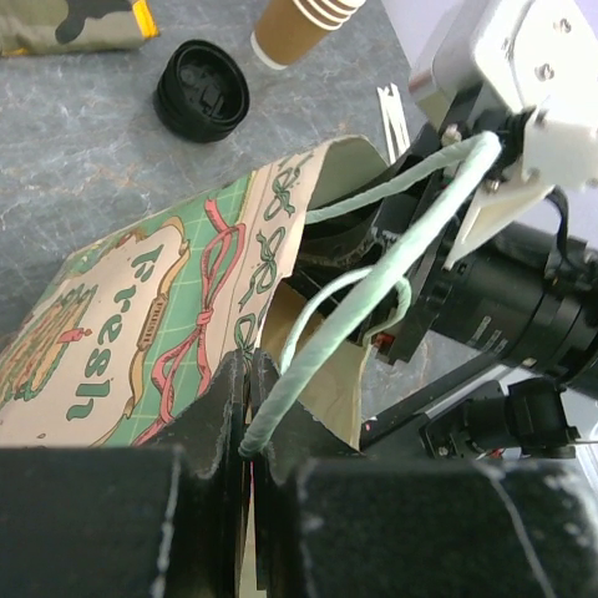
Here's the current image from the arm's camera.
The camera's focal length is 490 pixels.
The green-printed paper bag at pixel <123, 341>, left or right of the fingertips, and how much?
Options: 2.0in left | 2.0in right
2.0in left
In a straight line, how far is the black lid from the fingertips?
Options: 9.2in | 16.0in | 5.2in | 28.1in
16.0in
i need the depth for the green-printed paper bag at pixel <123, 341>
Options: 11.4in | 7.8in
7.8in
